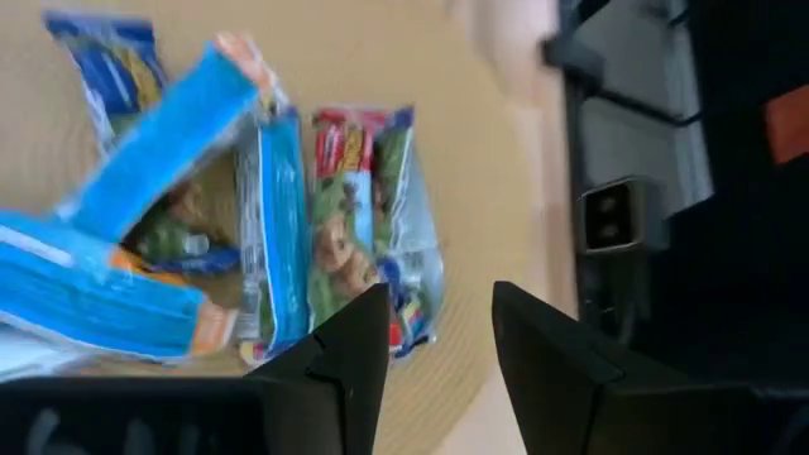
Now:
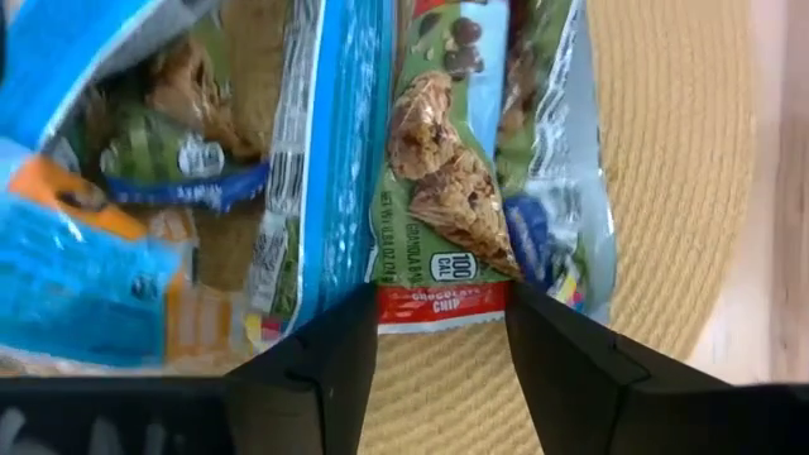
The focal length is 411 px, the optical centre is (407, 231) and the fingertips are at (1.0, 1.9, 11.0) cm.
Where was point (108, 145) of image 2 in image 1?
[142, 238]
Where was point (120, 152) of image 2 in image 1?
[151, 242]
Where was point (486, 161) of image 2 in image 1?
[368, 253]
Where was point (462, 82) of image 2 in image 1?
[350, 215]
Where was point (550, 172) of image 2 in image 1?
[403, 244]
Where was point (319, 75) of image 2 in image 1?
[264, 200]
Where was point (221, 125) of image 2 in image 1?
[206, 225]
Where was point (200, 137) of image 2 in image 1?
[195, 232]
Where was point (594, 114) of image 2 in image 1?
[428, 208]
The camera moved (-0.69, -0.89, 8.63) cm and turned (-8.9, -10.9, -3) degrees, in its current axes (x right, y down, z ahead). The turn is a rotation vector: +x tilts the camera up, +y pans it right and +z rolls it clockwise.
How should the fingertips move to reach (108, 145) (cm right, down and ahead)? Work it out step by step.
Same point in image 1: (142, 238)
Lens distortion: small
With the camera's turn undone = (142, 238) rotated by (8.9, 10.9, 3) degrees = (241, 165)
Disparity in x = 241 − 108 = 133 px
Pixels from centre = 241 − 407 = -166 px
Depth = (focal length × move right − pixels from centre × move ahead) / disparity = (411 × (-0.69) − (-166) × 8.63) / 133 = (-283.59 − (-1432.58)) / 133 = 1148.99 / 133 = 8.6 cm
Right of the camera = (x − centre x) × depth / focal length = (108 − 407) × 8.6 / 411 = -6.3 cm
Down from the camera = (y − centre y) × depth / focal length = (145 − 231) × 8.6 / 411 = -1.8 cm
From the fingertips = (right, down, depth) − fingertips = (-6.3, -1.8, 8.6) − (1.0, 1.9, 11.0) = (-7.3, -3.7, -2.4) cm
Between the fingers? no
